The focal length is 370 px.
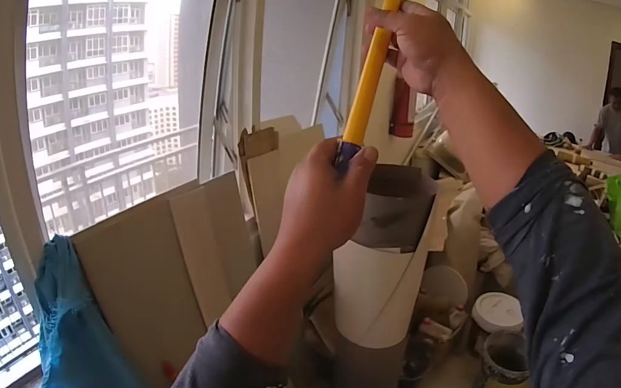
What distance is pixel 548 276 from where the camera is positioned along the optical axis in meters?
0.252

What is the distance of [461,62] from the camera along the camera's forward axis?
312mm

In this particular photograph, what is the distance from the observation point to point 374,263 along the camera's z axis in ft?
3.568

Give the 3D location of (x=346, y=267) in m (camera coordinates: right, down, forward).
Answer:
(0.110, 0.234, 1.160)

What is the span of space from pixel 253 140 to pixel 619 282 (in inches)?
45.40

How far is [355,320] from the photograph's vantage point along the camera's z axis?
120.8 centimetres

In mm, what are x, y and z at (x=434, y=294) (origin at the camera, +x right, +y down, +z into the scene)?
(664, 557, 1905)

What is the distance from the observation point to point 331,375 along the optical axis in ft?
4.966

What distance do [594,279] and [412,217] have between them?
0.823m

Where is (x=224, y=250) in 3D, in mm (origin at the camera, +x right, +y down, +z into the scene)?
(-273, 178, 1149)

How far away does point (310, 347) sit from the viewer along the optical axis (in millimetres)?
1545

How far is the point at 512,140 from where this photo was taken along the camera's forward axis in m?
0.282

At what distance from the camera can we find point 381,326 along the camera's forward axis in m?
1.181

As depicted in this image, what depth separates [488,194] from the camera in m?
0.308
